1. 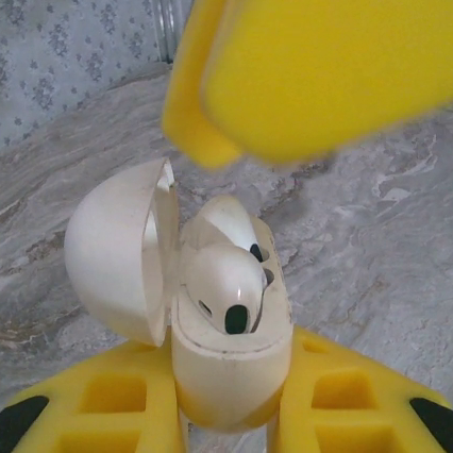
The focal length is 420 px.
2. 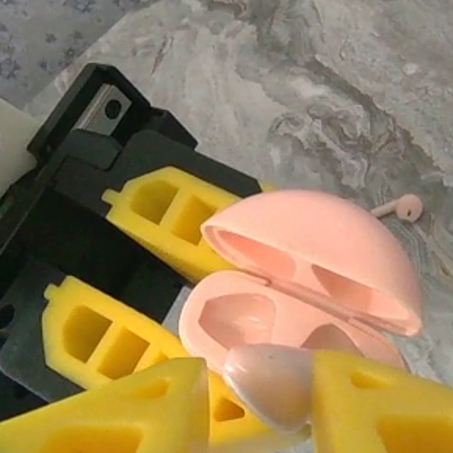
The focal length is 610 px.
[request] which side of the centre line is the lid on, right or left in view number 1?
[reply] left
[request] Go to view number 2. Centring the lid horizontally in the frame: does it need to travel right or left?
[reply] left
